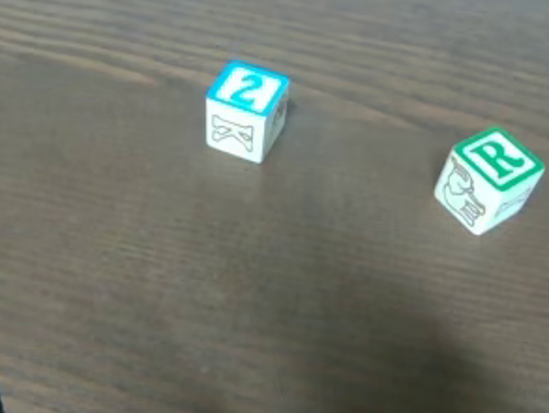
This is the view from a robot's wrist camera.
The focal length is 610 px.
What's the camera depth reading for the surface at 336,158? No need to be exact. Close to 29 cm.
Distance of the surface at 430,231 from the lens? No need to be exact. Close to 27 cm.
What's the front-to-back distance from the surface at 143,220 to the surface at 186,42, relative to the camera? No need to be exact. by 8 cm
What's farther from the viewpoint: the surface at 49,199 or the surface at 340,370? That's the surface at 49,199.
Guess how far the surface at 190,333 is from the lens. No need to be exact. That's 23 cm.
